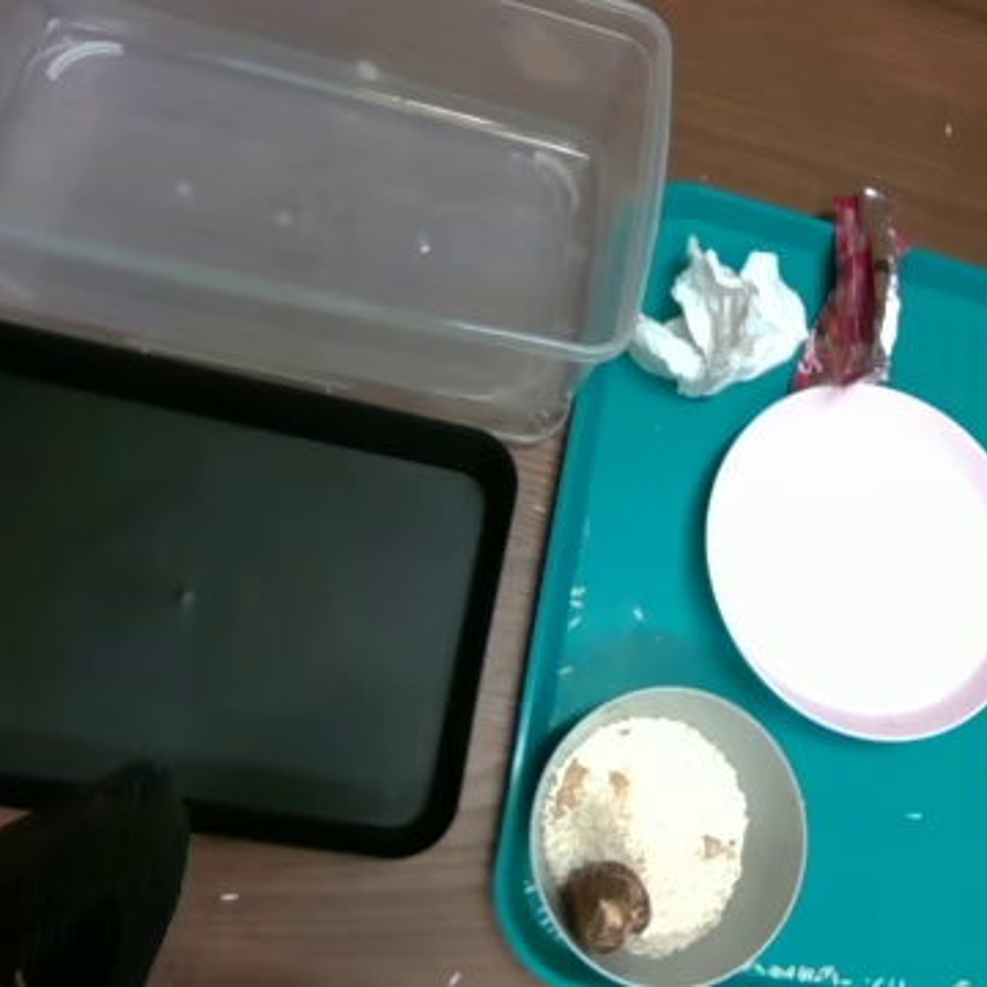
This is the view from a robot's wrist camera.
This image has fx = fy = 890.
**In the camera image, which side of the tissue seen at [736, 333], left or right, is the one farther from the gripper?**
right

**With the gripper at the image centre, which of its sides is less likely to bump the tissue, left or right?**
left

